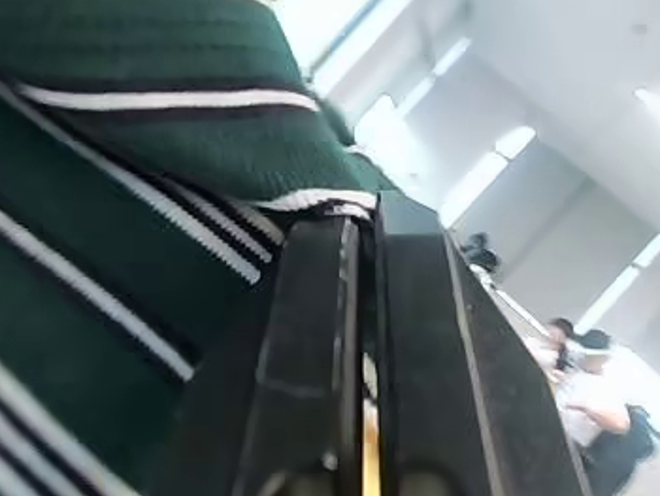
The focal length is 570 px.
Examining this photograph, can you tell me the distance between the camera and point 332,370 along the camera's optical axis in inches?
2.44

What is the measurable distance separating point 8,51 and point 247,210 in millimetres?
42

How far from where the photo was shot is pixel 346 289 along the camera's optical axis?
7.1cm

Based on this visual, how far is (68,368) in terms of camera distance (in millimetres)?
92

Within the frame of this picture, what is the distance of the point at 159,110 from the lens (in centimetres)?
8.6

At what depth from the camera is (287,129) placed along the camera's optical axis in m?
0.089

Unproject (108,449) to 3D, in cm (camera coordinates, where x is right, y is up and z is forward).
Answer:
(-3.4, -3.0, 9.2)

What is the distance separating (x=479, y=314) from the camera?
0.067 meters

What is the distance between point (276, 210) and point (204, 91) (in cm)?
2.1

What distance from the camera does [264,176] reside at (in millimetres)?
87

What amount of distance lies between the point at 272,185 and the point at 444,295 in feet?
0.108

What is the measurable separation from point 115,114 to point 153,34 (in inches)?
0.55

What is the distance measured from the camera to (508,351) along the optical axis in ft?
0.208

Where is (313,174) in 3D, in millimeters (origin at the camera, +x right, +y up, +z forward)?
(-2, 11, 87)

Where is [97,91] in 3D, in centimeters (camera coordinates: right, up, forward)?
(-3.5, 2.4, 8.6)

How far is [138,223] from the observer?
9.5 cm

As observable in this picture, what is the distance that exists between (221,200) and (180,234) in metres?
0.010
